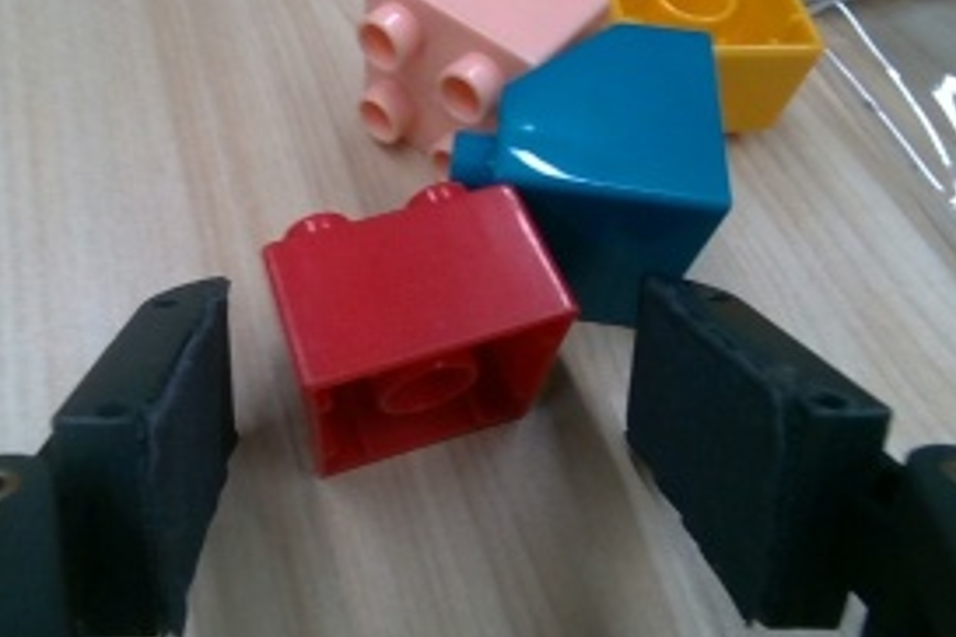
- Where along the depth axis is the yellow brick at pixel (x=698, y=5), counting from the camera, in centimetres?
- In this image, the depth of the yellow brick at pixel (x=698, y=5) is roughly 12.9 cm.
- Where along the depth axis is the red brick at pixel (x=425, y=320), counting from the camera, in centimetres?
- In this image, the depth of the red brick at pixel (x=425, y=320) is roughly 8.3 cm.
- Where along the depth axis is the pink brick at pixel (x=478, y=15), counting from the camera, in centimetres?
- In this image, the depth of the pink brick at pixel (x=478, y=15) is roughly 10.8 cm.
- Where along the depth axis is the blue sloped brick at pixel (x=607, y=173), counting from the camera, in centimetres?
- In this image, the depth of the blue sloped brick at pixel (x=607, y=173) is roughly 9.4 cm.
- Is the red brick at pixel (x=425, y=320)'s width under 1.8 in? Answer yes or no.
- yes
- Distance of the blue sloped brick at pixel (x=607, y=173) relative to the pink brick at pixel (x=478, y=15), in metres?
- Measured in 3D, the distance from the pink brick at pixel (x=478, y=15) to the blue sloped brick at pixel (x=607, y=173) is 0.031 m.
